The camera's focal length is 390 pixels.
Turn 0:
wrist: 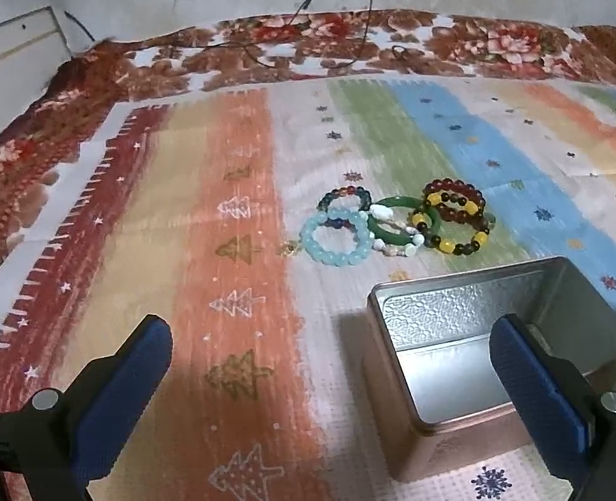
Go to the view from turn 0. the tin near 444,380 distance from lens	23.9 cm.
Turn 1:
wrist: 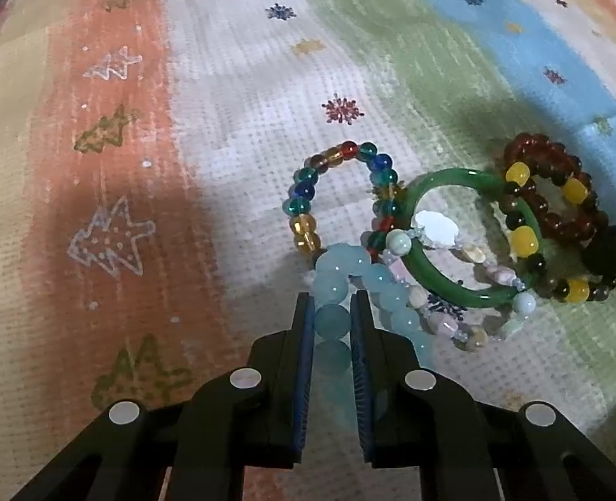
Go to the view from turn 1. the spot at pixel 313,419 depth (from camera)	13.4 cm.
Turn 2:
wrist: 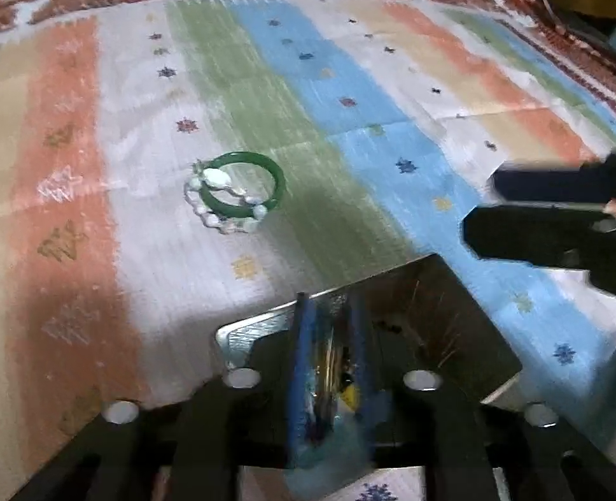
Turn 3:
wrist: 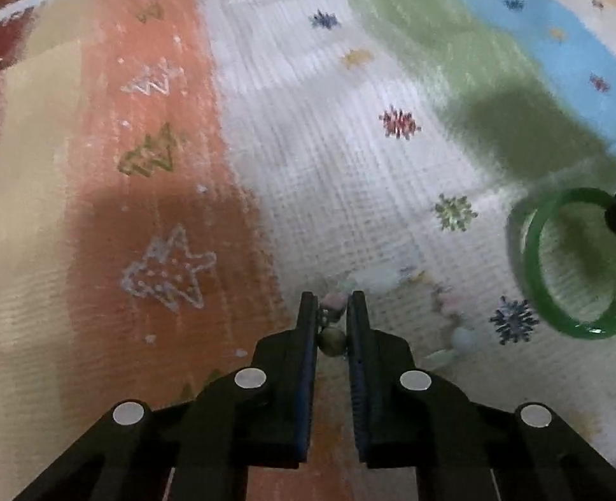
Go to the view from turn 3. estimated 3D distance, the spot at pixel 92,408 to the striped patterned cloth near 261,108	17.3 cm.
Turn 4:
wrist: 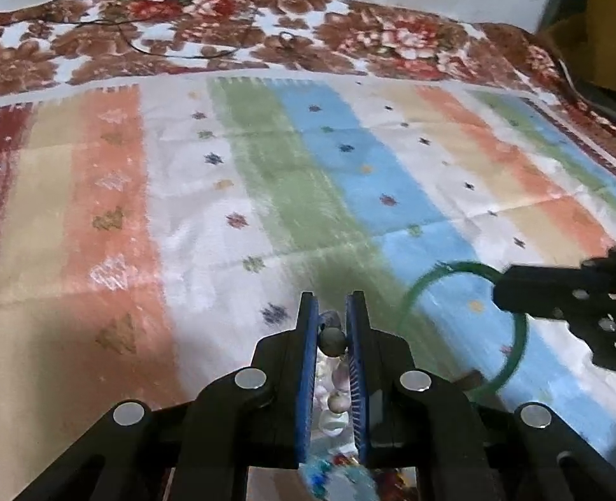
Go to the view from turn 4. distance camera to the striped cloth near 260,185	45.1 cm.
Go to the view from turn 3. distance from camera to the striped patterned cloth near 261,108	20.4 cm.
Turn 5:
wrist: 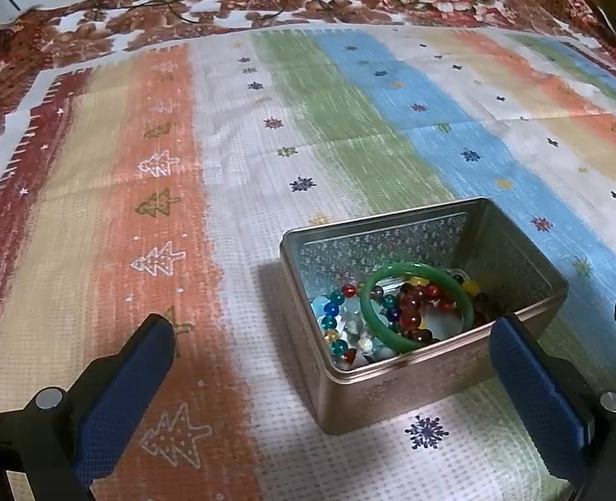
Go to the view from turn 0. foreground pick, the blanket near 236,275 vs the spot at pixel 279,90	The blanket near 236,275.
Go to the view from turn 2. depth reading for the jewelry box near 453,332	22.8 cm.
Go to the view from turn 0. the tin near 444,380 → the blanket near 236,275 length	18.6 cm.
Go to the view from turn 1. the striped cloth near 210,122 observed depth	19.6 cm.
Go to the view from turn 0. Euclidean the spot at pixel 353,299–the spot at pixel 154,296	16.3 cm.
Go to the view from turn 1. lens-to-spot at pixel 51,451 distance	11.7 cm.
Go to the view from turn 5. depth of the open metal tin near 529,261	20.9 cm.
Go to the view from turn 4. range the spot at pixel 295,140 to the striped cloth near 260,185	12.3 cm.
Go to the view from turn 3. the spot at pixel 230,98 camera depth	20.8 cm.
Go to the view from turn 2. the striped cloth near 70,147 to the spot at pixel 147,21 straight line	30.3 cm.
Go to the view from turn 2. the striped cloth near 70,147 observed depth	31.7 cm.
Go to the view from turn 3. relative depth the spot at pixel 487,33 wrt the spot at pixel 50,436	11.8 cm.
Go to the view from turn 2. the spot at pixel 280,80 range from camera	44.0 cm.
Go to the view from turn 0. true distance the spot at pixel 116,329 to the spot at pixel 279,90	55.3 cm.
